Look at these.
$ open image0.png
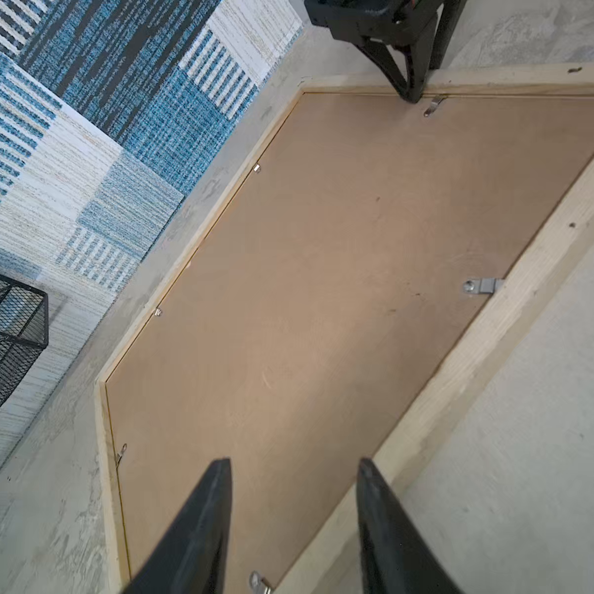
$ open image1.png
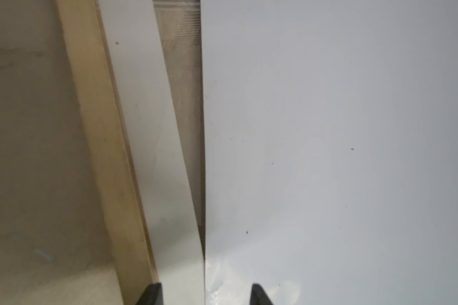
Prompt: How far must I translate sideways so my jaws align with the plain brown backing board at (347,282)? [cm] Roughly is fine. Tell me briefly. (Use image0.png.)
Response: 4 cm right or so.

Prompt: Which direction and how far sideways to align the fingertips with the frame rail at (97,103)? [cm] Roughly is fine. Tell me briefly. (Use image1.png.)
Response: My estimate is 5 cm left.

